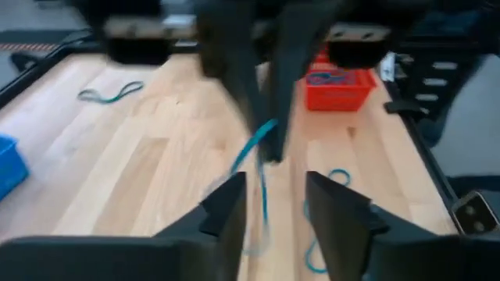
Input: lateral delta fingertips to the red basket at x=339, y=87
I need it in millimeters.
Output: My estimate is 121 mm to the right.
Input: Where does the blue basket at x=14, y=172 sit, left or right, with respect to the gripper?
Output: Hmm, left.
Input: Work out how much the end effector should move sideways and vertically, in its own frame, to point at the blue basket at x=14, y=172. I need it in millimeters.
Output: It's 325 mm to the left and 95 mm down.
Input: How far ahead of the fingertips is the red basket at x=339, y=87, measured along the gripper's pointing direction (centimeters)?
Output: 29.2 cm more.
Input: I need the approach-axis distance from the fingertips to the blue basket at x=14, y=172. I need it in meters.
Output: 0.200 m ahead.
